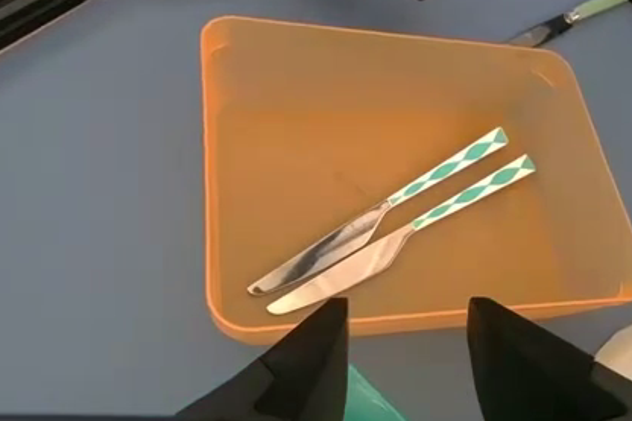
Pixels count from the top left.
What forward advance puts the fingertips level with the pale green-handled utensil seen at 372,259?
About 7.6 inches along the axis.
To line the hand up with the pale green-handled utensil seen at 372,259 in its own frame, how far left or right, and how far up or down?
It's 0.1 inches left and 2.7 inches down in the gripper's frame.
